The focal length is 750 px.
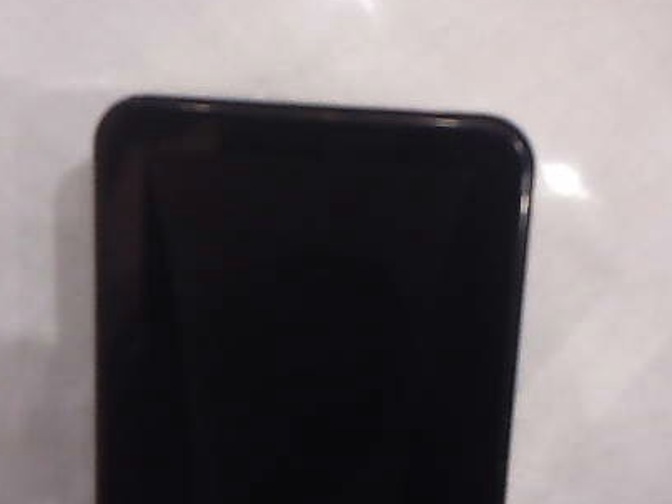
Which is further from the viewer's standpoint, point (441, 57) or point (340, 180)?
point (441, 57)

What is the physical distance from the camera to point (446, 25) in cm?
11.3

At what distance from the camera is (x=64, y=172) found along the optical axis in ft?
0.358

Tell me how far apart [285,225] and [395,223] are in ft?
0.040

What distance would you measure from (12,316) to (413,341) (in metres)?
0.061

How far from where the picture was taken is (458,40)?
11.4cm

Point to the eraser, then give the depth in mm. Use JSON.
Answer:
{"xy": [310, 385], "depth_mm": 85}

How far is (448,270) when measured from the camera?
85 mm

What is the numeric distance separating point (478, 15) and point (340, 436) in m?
0.066

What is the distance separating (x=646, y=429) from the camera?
0.129 meters

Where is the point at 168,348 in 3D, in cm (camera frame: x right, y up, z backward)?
(-1.9, -1.1, -8.5)

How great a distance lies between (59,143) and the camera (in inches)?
4.27

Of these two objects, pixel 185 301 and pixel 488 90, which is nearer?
pixel 185 301

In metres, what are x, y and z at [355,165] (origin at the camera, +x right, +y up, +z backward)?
(0.002, 0.010, -0.084)

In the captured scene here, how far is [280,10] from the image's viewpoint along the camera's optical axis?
0.363 ft

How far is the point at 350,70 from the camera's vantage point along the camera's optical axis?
0.371 feet
